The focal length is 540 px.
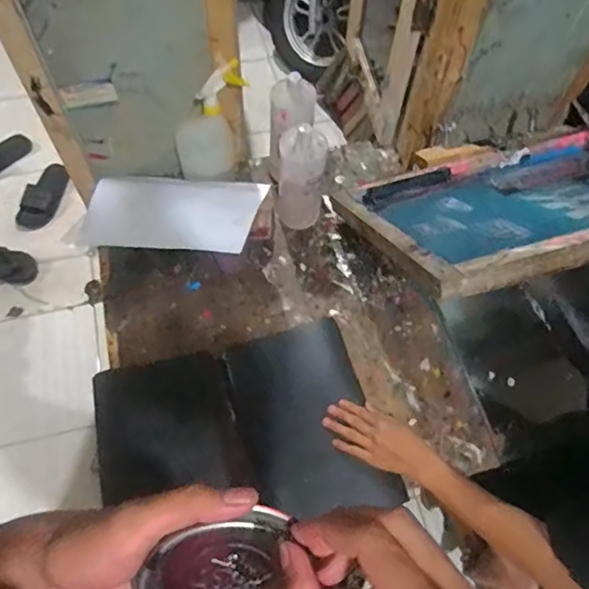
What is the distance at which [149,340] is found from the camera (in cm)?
96.3

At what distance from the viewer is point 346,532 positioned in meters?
0.246

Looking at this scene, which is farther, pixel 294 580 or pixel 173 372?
pixel 173 372

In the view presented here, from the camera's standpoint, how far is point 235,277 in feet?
3.368

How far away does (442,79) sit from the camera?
114.3cm

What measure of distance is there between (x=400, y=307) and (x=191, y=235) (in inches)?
15.99

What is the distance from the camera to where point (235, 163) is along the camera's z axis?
114.0 centimetres

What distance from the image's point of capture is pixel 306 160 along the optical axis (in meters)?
0.916

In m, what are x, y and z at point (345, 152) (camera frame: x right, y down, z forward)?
(0.111, -0.310, 1.183)

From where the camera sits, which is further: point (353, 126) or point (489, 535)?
point (353, 126)

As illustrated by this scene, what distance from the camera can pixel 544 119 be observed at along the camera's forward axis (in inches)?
50.77

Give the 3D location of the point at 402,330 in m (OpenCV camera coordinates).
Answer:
(0.199, 0.066, 0.988)

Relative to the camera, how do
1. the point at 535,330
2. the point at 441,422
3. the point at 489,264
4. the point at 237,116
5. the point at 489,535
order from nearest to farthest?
the point at 489,264
the point at 489,535
the point at 441,422
the point at 237,116
the point at 535,330

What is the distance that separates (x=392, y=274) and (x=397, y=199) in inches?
5.75

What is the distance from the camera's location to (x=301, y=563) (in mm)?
260

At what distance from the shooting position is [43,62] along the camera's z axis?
0.867 m

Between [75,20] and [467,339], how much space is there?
1.159 m

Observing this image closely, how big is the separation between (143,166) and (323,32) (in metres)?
1.373

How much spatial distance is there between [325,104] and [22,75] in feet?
4.538

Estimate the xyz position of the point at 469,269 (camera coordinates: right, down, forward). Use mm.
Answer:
(218, -31, 671)

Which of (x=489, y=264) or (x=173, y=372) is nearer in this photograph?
(x=489, y=264)

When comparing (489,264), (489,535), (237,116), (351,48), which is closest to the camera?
(489,264)

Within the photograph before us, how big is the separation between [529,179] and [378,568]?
0.949 meters
